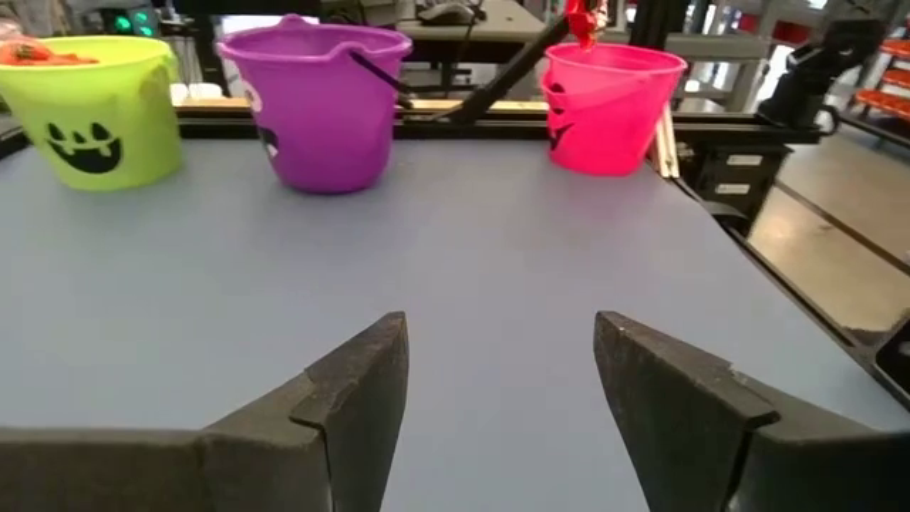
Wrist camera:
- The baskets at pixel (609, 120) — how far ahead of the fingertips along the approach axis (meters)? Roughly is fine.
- Roughly 0.40 meters.
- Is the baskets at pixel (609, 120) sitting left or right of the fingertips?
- For the baskets at pixel (609, 120), it's right.
